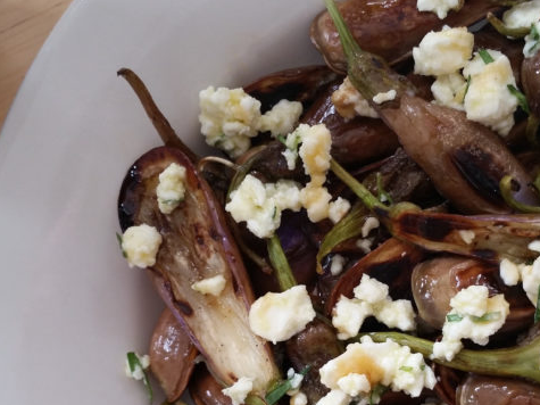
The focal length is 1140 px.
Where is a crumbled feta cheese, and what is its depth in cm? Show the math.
Position in the image: (380, 366)
Opposite edges: (322, 365), (433, 372)
Apparent size = sqrt((433 - 322)**2 + (372 - 365)**2) = 111 px
Real size ~ 2.7 cm
Distance from the camera = focal length * real size / apparent size = 1140 * 2.7 / 111 = 27.7 cm
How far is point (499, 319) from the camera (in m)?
0.27
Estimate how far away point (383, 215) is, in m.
0.28
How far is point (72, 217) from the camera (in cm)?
28.7
